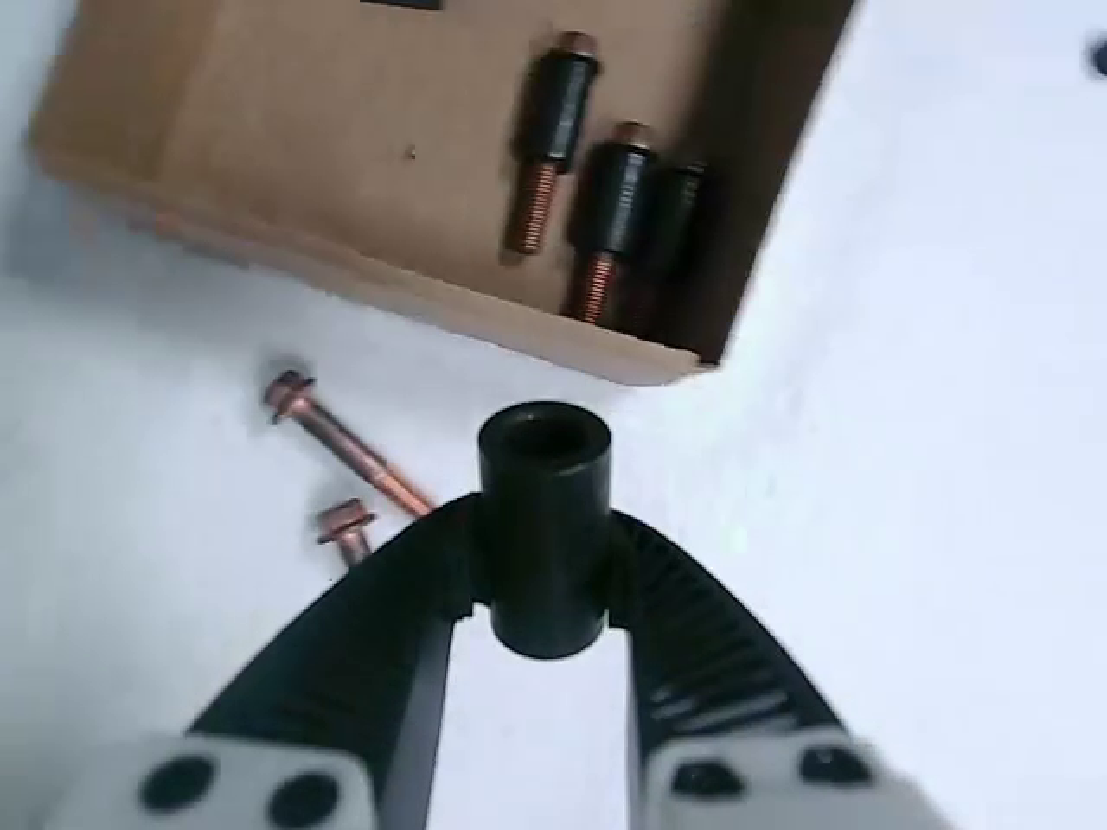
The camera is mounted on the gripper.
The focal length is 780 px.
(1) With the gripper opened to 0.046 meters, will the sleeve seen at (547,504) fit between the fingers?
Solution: yes
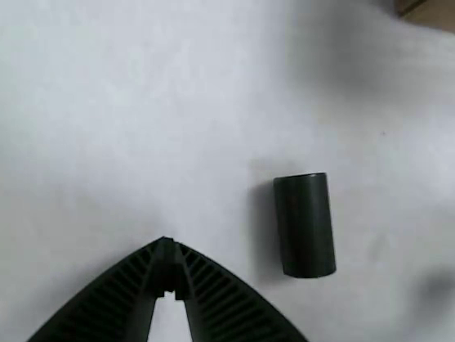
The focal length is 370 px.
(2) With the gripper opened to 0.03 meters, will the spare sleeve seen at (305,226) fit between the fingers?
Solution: yes
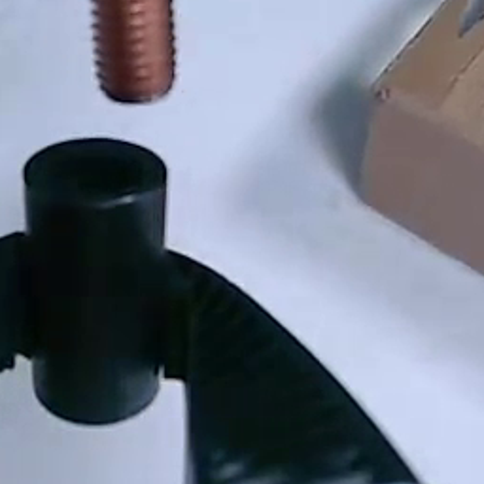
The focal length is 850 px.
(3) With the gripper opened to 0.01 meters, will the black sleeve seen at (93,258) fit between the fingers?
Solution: no
